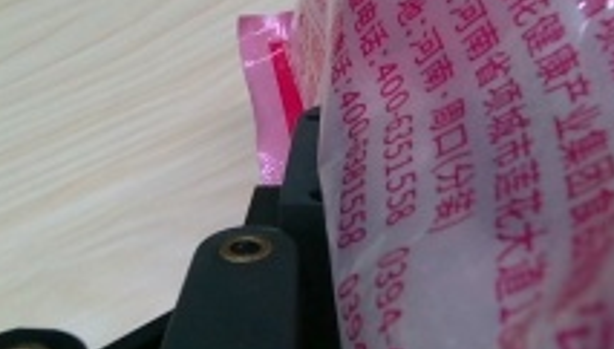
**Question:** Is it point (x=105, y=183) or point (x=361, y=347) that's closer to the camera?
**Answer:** Point (x=361, y=347)

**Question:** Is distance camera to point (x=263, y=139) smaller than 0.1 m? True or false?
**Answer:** False

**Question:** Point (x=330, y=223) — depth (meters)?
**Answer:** Around 0.088 m

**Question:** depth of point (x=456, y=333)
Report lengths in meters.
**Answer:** Around 0.067 m

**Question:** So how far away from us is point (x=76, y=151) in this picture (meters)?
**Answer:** Around 0.237 m

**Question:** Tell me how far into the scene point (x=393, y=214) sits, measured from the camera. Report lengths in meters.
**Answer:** Around 0.079 m

